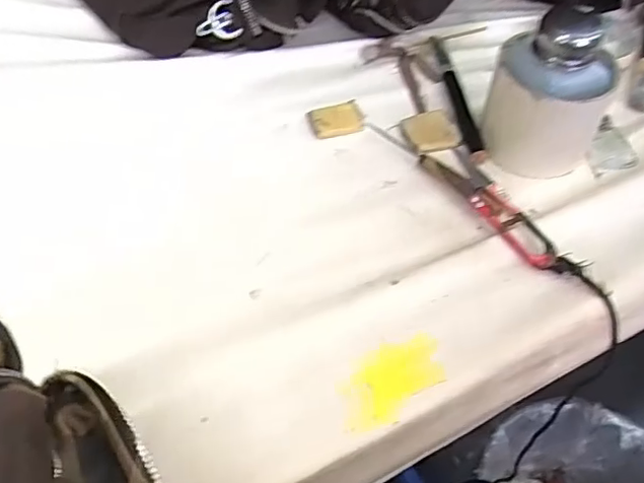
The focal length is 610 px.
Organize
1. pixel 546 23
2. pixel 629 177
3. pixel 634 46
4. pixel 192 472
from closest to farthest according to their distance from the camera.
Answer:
pixel 192 472 < pixel 546 23 < pixel 629 177 < pixel 634 46

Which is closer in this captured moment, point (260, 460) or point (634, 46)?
point (260, 460)

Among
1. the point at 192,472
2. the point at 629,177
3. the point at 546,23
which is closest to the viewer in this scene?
the point at 192,472

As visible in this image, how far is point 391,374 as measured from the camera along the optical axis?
0.342 meters

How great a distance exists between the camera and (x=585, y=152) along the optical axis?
424mm

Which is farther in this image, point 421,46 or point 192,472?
point 421,46

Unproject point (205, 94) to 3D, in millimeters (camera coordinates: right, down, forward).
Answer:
(-97, -122, 505)

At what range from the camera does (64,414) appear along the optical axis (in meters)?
0.243

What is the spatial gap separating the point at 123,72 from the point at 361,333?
0.323 meters

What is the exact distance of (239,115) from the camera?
1.599 feet

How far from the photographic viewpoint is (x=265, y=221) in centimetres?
40.9

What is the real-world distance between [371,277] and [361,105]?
0.553ft

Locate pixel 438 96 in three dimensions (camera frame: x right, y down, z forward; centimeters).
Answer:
(9.2, -11.4, 47.8)

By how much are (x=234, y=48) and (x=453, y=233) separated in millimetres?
239

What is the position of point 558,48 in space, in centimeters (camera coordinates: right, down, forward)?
(14.6, -11.9, 37.4)

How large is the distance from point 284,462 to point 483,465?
1.514ft

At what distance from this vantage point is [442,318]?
36.0cm

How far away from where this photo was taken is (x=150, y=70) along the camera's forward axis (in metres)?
0.521

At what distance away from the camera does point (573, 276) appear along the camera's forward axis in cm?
36.7

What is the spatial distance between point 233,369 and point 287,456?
0.057 m

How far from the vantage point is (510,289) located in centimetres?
37.3

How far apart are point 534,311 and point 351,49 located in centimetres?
27.1
